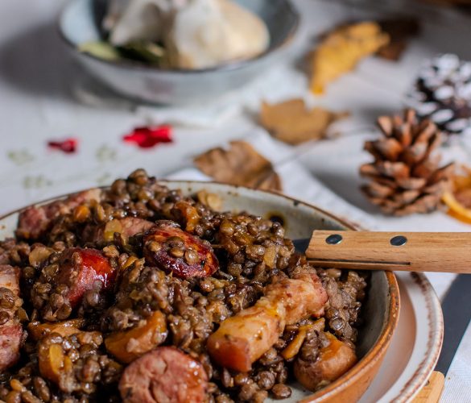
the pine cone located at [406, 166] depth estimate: 48.9 centimetres
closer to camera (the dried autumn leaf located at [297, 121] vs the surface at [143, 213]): the surface at [143, 213]
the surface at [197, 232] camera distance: 38.8 centimetres
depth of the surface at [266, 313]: 35.3 centimetres
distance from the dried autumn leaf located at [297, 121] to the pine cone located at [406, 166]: 10.2 centimetres
